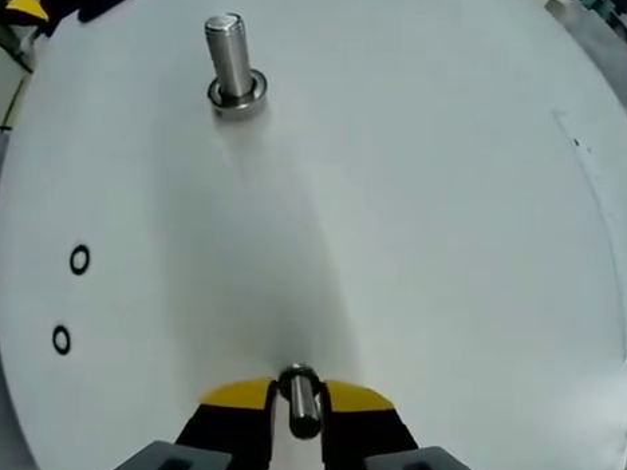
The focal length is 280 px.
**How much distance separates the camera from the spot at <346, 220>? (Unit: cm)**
14.9cm

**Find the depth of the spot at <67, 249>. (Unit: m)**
0.130m

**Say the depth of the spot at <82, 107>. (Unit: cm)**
16.1cm

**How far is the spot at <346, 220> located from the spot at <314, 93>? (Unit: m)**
0.091m

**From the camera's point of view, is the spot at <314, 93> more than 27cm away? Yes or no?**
no

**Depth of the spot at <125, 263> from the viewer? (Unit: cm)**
13.2cm

